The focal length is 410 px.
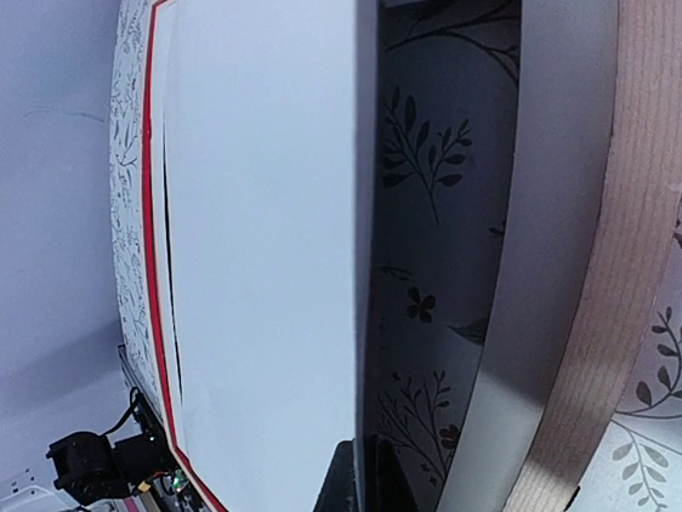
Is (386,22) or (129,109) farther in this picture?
(129,109)

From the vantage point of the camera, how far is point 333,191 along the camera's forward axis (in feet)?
0.513

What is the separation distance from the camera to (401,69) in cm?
12.4

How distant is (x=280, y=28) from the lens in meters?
0.165

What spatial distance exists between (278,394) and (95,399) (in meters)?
0.597

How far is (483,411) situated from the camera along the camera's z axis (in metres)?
0.118

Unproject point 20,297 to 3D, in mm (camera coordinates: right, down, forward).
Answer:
(-476, 65, 485)

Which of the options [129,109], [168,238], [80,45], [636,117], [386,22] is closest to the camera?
[636,117]

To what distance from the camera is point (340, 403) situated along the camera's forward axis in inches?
6.87

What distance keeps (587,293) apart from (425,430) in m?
0.081

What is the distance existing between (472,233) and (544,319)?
0.032 metres

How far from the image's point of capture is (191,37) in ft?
0.772

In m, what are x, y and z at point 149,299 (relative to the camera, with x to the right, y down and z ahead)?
(-0.176, 0.040, 0.354)

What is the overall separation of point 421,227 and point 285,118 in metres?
0.083

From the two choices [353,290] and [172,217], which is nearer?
[353,290]

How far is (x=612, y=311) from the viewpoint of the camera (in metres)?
0.083

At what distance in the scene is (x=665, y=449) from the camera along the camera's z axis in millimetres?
76

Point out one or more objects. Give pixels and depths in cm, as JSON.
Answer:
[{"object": "wooden rail", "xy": [643, 199], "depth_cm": 7.4}]
